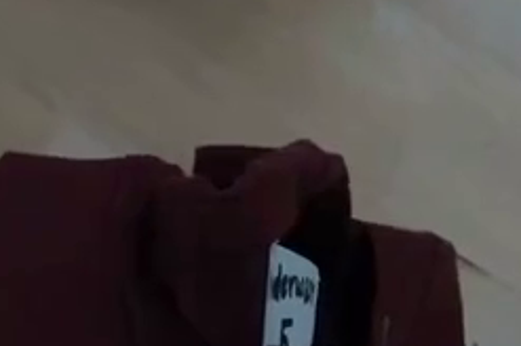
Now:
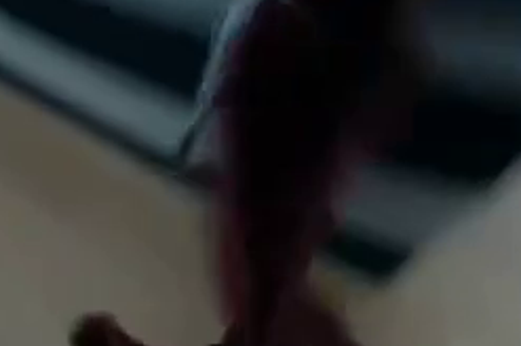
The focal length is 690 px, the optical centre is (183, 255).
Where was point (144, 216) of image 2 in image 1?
out of view
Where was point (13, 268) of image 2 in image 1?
out of view
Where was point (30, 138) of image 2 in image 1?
out of view
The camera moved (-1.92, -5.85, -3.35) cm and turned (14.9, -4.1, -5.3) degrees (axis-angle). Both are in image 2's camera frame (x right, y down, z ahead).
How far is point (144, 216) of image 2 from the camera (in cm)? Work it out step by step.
In image 1: out of view, so can't triangulate
Depth ≈ 39.0 cm
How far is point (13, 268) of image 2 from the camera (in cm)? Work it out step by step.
In image 1: out of view, so can't triangulate
Depth ≈ 37.9 cm
